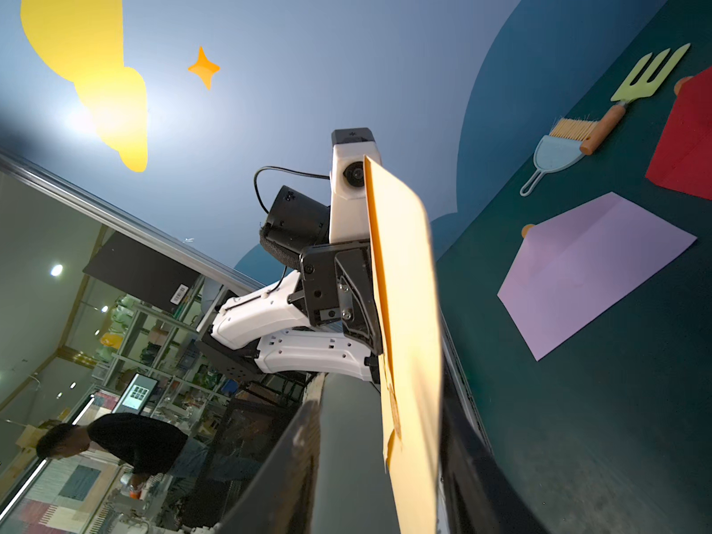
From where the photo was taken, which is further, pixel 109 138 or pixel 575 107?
pixel 109 138

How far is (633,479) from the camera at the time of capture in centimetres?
28.0

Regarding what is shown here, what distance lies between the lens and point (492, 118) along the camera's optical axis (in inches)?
23.53

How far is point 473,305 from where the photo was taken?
0.56 meters

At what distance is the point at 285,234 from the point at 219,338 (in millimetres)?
272

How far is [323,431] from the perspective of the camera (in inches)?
32.40

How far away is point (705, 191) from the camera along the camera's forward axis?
31.7 cm

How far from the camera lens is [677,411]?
0.27m

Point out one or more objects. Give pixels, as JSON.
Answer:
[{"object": "envelope", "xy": [405, 322]}]

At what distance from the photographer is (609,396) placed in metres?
0.32

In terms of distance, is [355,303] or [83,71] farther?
[83,71]

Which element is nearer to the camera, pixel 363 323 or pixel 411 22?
pixel 363 323

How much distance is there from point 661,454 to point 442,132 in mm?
559

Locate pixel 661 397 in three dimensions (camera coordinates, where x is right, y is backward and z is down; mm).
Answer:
(298, -284, 119)

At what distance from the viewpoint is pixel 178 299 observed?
0.88 metres

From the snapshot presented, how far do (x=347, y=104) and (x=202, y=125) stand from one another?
0.30 meters

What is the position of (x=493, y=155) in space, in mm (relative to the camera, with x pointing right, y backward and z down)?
(304, -634, -229)

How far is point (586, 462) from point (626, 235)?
261 millimetres
